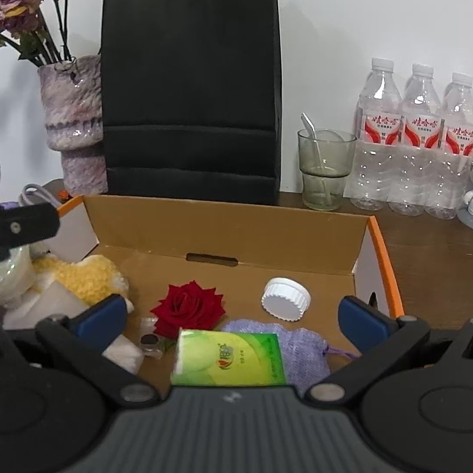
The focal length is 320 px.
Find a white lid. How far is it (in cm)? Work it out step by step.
Location: (287, 298)
Endpoints: (264, 288), (306, 309)
Span in pixels = sqrt((306 - 264)**2 + (309 - 288)**2) = 47 px
Real span ~ 3.9 cm
Distance = focal length * real span / span in pixels = 320 * 3.9 / 47 = 26.6 cm
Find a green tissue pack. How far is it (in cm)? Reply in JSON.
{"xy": [209, 357], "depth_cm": 18.4}
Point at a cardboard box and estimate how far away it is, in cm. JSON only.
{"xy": [228, 247], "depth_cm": 34.9}
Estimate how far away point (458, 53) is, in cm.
35.9
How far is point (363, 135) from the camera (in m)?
0.422
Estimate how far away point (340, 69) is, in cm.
43.2
